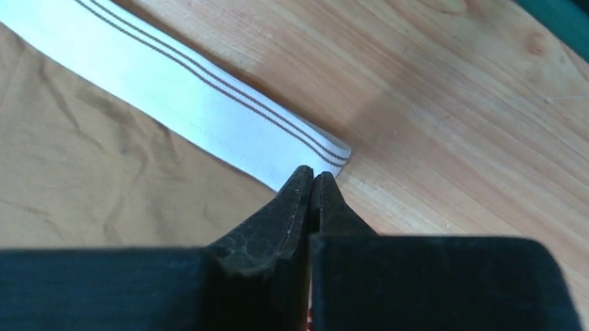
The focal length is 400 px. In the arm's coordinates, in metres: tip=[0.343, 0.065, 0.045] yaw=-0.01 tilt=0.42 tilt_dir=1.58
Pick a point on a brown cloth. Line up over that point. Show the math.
Brown cloth: at (66, 174)
Spot straight below the gripper: (317, 145)
Error right in the picture ≈ -0.121 m
Error up in the picture ≈ -0.020 m
Picture right, in the arm's axes = (cos(yaw), sin(yaw)) = (cos(-0.01), sin(-0.01)) = (1.000, -0.010)
Picture up, in the arm's axes = (-sin(yaw), cos(yaw)) = (0.010, 1.000)
Move = error right * picture right + error up * picture up = -0.121 * (1.000, -0.010) + (-0.020) * (0.010, 1.000) = (-0.121, -0.019) m
Target = tip + move = (0.343, 0.065) + (-0.121, -0.019) = (0.222, 0.046) m
Length of the move = sqrt((-0.121)^2 + (-0.019)^2) = 0.122 m
Lined up before moving (within 0.02 m)? 0.122 >= 0.02, so no
